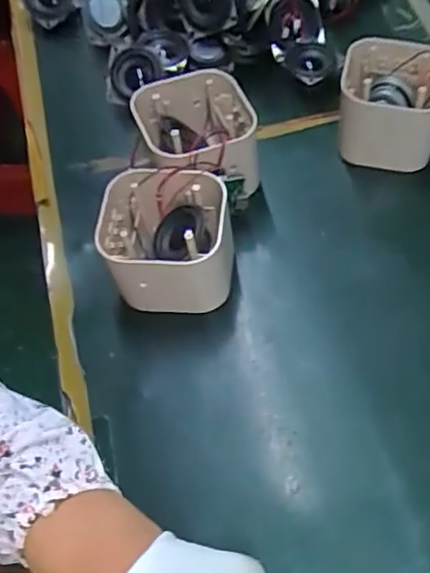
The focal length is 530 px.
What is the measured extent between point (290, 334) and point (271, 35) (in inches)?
13.14

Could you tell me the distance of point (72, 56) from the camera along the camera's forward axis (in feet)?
2.18

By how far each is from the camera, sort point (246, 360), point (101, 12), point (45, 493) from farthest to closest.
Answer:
point (101, 12), point (246, 360), point (45, 493)

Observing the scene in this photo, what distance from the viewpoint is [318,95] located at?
584 mm

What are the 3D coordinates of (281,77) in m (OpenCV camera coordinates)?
(0.072, -0.189, 0.589)

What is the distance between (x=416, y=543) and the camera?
301 millimetres

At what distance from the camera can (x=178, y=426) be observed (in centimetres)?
38.2

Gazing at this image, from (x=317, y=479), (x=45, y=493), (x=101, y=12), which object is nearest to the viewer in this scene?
(x=45, y=493)

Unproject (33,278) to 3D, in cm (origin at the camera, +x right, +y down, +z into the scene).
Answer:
(-41.0, 1.2, 139.2)

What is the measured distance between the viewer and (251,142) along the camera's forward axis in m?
0.54

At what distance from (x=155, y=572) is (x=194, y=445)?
0.13 m

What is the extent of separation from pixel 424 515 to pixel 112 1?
22.68 inches

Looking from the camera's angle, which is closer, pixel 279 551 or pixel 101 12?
pixel 279 551

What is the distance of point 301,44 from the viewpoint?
60.9cm

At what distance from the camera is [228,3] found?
0.58m

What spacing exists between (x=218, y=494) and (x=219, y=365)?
0.10 metres

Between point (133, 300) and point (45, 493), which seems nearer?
point (45, 493)

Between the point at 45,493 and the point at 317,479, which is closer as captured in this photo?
the point at 45,493

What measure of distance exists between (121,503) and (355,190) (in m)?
0.35

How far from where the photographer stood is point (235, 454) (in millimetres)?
362

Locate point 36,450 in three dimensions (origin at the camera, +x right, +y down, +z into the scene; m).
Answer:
(-0.102, 0.098, 0.315)

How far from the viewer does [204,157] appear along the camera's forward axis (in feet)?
1.49

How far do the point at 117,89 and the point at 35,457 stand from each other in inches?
15.13
